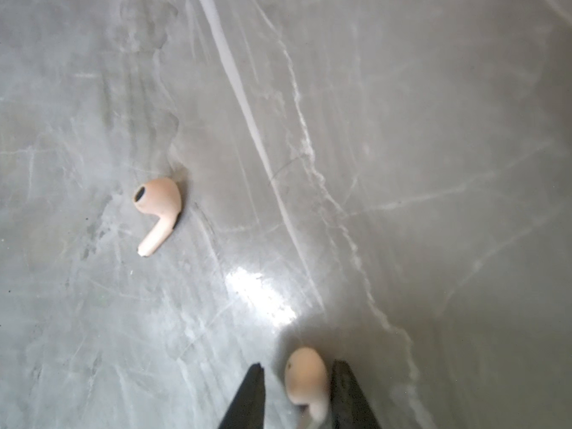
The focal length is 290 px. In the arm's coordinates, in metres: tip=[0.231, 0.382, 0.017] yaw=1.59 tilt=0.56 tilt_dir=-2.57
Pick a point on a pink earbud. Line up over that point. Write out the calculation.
Pink earbud: pixel (305, 378)
Where the gripper would land: (293, 380)
Offset right in the image: about 0.005 m
Offset up in the image: about 0.003 m
Image right, in the arm's axes = (cos(yaw), sin(yaw)) = (cos(1.59), sin(1.59)) = (-0.019, 1.000)
Image up, in the arm's axes = (-sin(yaw), cos(yaw)) = (-1.000, -0.019)
Move = offset right * image right + offset up * image up = 0.005 * (-0.019, 1.000) + 0.003 * (-1.000, -0.019) = (-0.003, 0.005) m
New position = tip + move = (0.231, 0.382) + (-0.003, 0.005) = (0.228, 0.387) m
Length of the move = sqrt((-0.003)^2 + 0.005^2) = 0.006 m
Lined up before moving (within 0.02 m)? 0.006 < 0.02, so yes
